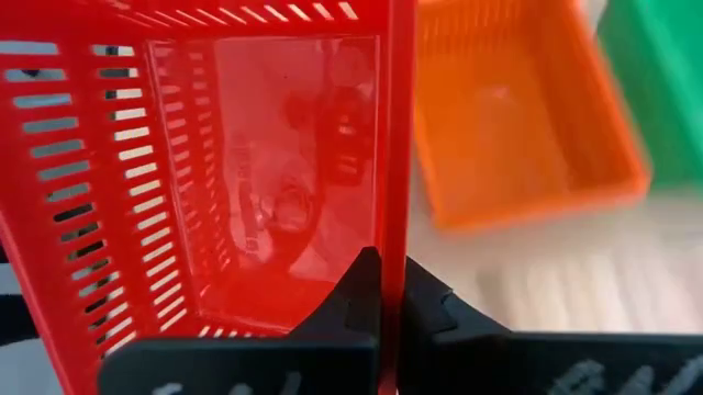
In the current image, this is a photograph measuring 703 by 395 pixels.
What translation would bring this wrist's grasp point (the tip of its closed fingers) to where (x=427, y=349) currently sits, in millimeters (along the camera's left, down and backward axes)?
(-3, 7, 48)

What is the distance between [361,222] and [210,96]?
8.9 centimetres

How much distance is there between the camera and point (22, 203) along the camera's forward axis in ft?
0.385

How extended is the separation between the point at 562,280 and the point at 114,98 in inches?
11.38

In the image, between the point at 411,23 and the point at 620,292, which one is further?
the point at 620,292

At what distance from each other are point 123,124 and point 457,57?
0.808ft

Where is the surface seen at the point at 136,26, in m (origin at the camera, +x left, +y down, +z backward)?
(0.091, -0.074, -0.152)

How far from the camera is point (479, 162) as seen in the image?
272 millimetres

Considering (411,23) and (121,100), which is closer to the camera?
(411,23)

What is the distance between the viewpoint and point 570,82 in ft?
0.829

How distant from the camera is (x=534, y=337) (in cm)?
3.6

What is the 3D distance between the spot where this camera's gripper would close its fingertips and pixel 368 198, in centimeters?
4.8

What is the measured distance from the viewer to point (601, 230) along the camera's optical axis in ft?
0.825

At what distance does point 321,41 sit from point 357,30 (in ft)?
0.051

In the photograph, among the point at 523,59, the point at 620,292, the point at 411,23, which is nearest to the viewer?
the point at 411,23

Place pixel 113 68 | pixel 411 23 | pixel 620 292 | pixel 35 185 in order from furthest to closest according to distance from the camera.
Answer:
pixel 620 292 > pixel 113 68 > pixel 35 185 > pixel 411 23

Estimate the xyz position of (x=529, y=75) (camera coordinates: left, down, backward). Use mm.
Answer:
(-145, -99, -281)

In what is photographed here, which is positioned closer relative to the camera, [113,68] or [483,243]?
[113,68]

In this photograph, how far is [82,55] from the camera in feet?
0.447

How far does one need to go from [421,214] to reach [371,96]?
147mm

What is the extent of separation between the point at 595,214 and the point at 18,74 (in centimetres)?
32.2

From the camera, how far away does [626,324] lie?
0.237 m

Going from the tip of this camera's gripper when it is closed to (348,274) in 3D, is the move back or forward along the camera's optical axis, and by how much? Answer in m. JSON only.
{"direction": "back", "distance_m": 0.024}

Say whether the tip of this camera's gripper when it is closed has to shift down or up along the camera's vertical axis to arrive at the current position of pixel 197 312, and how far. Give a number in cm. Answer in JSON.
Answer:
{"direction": "down", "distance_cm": 4.1}

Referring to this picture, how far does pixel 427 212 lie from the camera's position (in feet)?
0.884

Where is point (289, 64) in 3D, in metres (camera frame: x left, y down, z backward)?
(0.024, -0.056, -0.147)

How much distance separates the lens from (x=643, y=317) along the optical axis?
0.236 metres
